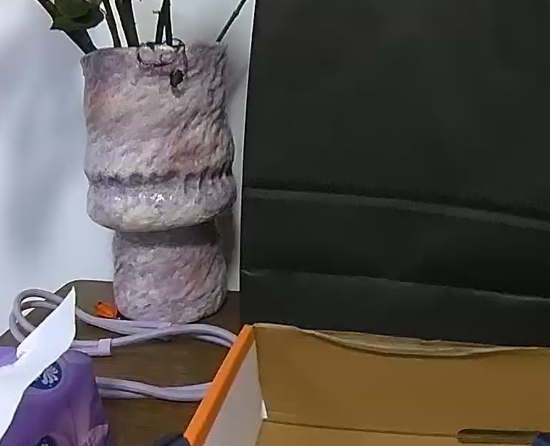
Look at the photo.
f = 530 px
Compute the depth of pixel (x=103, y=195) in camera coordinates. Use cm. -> 43.0 centimetres
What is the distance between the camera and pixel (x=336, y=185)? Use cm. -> 39.3 centimetres
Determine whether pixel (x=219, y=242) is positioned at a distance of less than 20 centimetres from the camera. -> No
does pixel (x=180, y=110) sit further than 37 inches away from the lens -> No
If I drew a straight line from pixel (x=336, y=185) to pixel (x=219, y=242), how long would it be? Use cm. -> 14.3 centimetres
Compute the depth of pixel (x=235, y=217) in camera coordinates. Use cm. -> 50.2 centimetres
